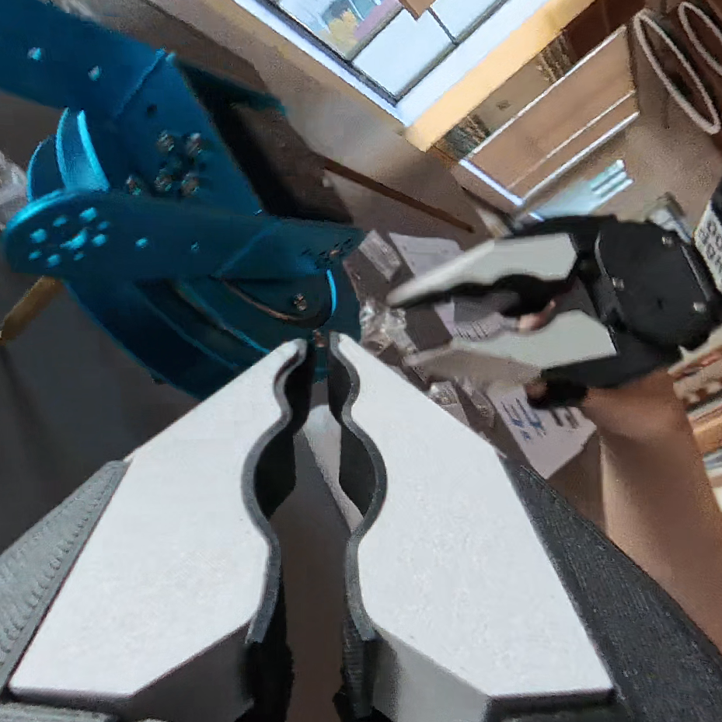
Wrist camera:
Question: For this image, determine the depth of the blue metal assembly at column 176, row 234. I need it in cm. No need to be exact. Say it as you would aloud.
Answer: fourteen centimetres

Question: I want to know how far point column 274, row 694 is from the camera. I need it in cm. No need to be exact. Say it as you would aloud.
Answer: twenty centimetres

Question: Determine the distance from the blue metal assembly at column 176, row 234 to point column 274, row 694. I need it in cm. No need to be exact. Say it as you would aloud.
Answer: fifteen centimetres

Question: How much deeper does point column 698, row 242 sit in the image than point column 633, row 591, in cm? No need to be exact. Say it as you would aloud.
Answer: twenty-six centimetres

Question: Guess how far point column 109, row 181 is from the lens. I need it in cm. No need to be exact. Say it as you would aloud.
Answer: sixteen centimetres

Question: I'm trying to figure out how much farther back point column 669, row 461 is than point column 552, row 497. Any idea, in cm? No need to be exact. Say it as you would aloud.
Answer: thirty-one centimetres

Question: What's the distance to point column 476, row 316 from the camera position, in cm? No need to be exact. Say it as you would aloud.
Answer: thirty-eight centimetres

